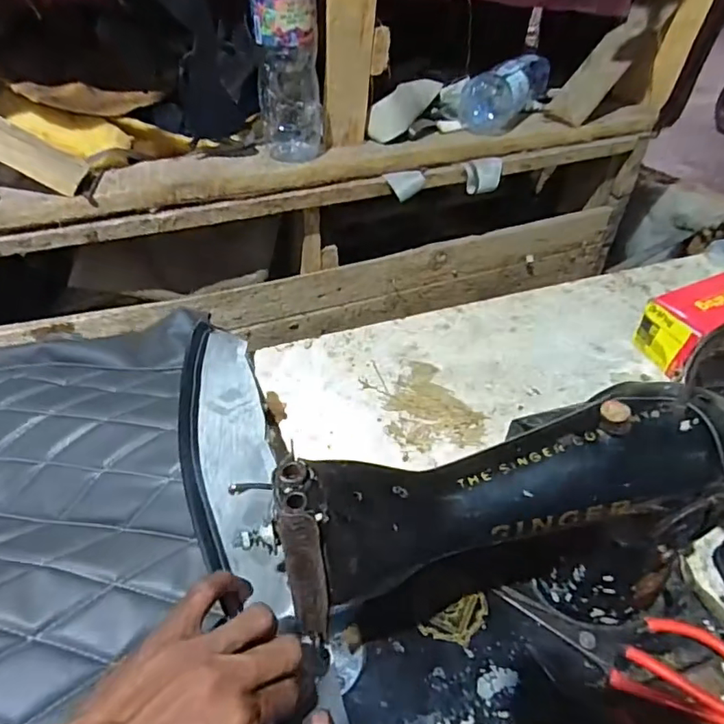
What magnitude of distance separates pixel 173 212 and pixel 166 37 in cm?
22.0

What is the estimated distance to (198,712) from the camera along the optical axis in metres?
0.282

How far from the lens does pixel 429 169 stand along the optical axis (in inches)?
26.38

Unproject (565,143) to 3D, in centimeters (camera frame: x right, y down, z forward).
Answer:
(27.8, -29.8, 73.9)

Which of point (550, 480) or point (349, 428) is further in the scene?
point (349, 428)

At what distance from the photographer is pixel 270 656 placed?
0.312 metres

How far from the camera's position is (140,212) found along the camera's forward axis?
576 millimetres

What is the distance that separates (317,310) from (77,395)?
315 mm

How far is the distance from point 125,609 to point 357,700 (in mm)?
181

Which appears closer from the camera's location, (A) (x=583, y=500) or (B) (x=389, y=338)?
(A) (x=583, y=500)

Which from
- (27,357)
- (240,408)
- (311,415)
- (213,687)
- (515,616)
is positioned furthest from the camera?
(27,357)

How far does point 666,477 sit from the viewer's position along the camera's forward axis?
30.2 cm

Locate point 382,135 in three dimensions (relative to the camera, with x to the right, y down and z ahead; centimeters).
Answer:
(2.6, -27.9, 66.7)

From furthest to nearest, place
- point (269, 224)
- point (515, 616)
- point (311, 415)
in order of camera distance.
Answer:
point (269, 224)
point (311, 415)
point (515, 616)

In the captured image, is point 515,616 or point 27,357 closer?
point 515,616

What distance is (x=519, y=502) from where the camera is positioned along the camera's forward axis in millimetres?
290

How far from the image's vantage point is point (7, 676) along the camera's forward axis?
0.359m

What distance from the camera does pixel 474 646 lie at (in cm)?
39.3

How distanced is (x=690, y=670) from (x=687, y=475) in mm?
185

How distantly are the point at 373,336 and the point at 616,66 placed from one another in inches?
19.32

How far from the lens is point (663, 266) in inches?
28.98

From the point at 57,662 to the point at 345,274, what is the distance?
20.01 inches

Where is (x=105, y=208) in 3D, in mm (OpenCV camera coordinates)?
(-268, -160, 566)
